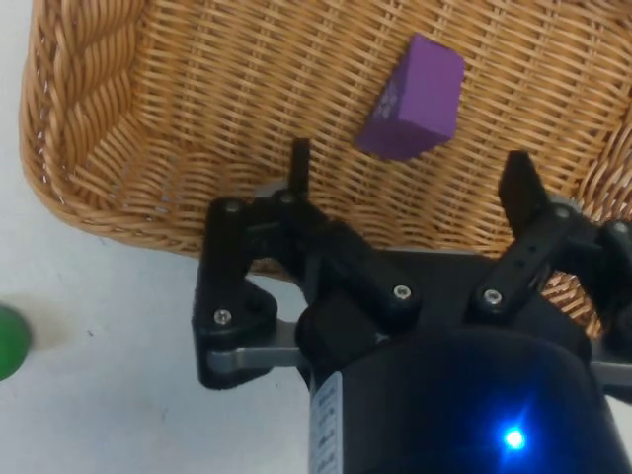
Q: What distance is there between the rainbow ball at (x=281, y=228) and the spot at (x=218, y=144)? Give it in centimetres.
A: not in this picture
Q: I'm wondering how far the spot at (x=161, y=339) is from the spot at (x=89, y=31). Give it in centimetres.
A: approx. 20.4 cm
Q: At which pixel can you see the green ball, and how far away, in centimetres?
A: (x=9, y=342), 33.8 cm
Q: Tell me the distance from the viewpoint to the spot at (x=96, y=67). Give it in centimetres.
A: approx. 24.6 cm
Q: Are the camera and the woven wicker basket at (x=118, y=148) more than 60 cm apart?
A: no
Q: is the purple triangular block further away than 13 cm from cam
A: yes
